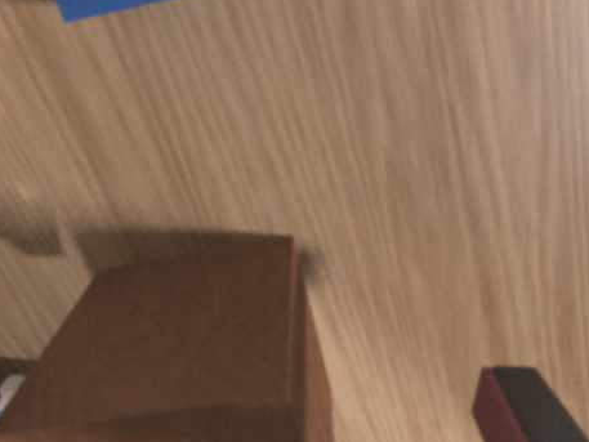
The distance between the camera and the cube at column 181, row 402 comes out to 3.4 inches.
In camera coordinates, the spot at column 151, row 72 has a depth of 4.5 inches.
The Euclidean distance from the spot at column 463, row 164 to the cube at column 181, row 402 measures 3.4 inches.
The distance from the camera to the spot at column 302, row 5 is 4.3 inches.
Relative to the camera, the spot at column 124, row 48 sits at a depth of 4.5 inches.
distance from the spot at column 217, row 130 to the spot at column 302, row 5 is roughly 1.4 inches
